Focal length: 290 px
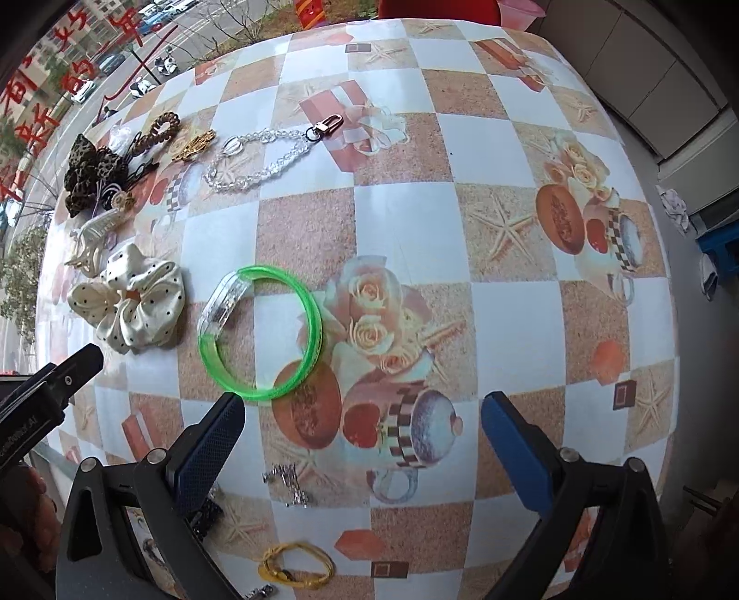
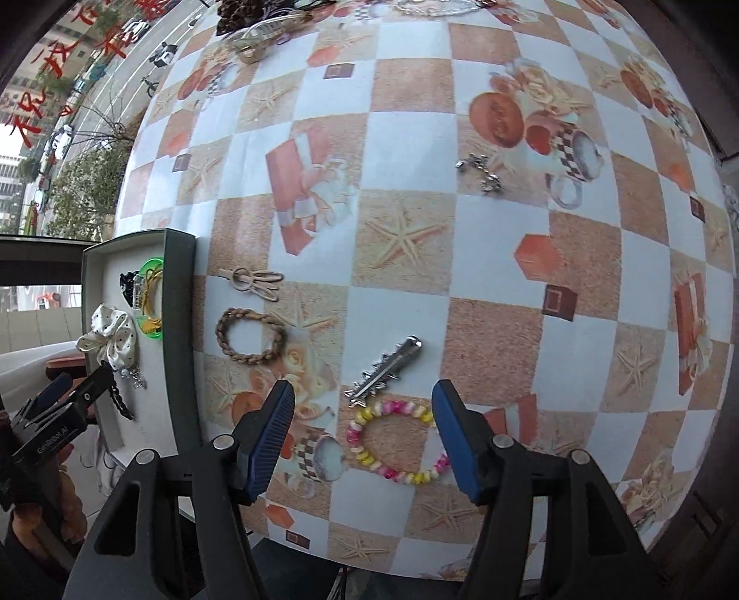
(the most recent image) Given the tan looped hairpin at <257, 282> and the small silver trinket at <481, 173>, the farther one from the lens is the tan looped hairpin.
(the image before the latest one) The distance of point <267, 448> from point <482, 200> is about 8.1 inches.
